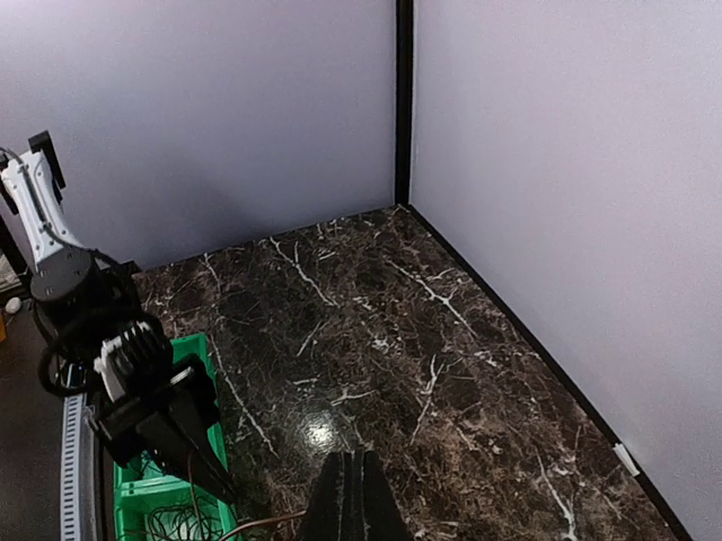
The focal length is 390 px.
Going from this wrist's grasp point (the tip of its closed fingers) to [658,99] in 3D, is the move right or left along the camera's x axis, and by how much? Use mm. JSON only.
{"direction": "right", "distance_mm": 359}

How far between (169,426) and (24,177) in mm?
361

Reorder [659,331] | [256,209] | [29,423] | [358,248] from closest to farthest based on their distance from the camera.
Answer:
[659,331] < [29,423] < [358,248] < [256,209]

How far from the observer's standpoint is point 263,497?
45.0cm

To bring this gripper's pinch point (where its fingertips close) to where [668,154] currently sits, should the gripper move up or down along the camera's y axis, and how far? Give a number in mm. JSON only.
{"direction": "up", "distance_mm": 188}

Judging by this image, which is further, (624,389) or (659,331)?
(624,389)

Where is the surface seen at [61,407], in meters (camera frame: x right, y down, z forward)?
(-0.521, 0.246, 0.534)

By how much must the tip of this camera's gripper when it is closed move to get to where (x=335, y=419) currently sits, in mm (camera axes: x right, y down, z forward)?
(-22, 168, 451)

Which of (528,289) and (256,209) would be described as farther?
(256,209)

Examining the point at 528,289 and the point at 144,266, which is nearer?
the point at 528,289

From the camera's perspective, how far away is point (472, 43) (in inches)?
23.50

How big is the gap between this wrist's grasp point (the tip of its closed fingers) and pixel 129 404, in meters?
0.21

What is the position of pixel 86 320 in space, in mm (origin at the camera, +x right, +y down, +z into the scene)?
(-195, 36, 239)

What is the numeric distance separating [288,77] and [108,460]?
0.80 meters

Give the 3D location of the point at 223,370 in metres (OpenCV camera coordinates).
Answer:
(-0.213, 0.167, 0.616)

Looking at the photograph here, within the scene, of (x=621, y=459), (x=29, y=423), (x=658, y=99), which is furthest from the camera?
(x=29, y=423)

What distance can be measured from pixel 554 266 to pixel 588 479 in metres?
0.34

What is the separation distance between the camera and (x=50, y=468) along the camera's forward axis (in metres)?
0.44

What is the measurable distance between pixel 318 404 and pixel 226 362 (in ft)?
0.60

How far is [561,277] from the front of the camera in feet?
1.86

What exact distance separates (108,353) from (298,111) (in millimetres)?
747

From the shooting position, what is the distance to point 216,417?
298 mm

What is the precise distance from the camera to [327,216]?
101.4 cm

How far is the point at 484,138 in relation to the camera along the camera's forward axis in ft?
2.16

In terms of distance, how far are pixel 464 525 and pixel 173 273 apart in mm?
754

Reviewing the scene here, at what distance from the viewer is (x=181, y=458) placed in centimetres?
22.0

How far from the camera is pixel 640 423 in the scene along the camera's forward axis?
438 mm
